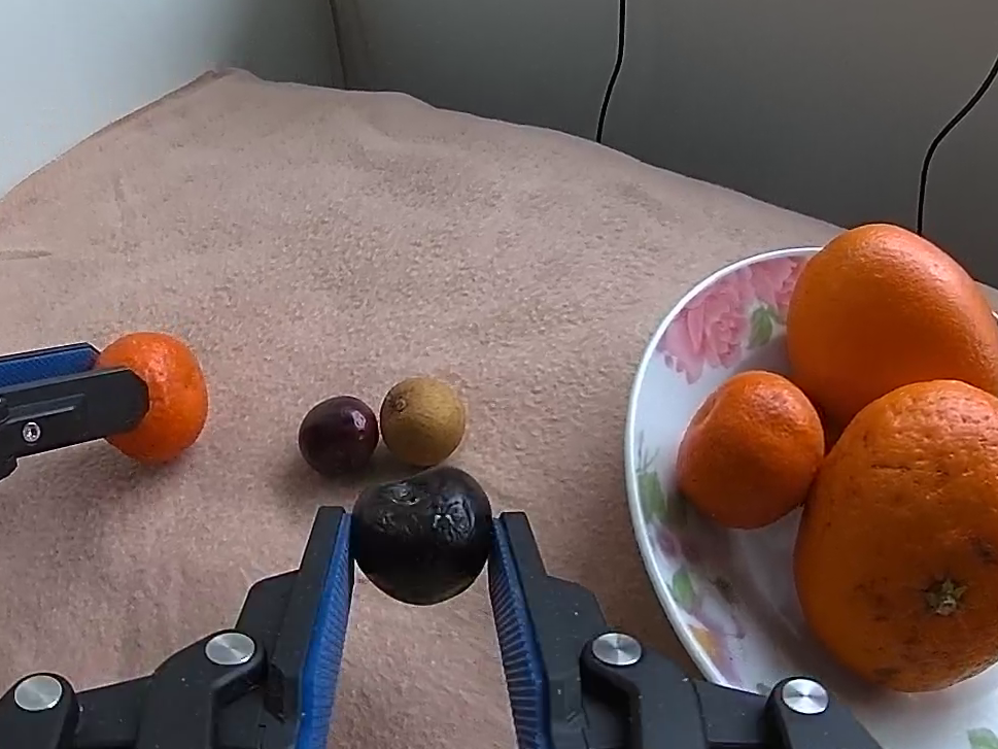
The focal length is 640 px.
If a grayscale depth render shows close things white and distant things black, which would be blacker, the dark wrinkled fruit @ 423,548 or the brownish-green fruit @ 423,419? the brownish-green fruit
If I pad the canvas so the flowered plate @ 658,378 ends up centred, which side needs the extra padding, left or right? right
Suppose a sound pulse were emitted from the camera. Which would it hit sooner, the dark wrinkled fruit @ 423,548 or the purple fruit @ 339,435? the dark wrinkled fruit
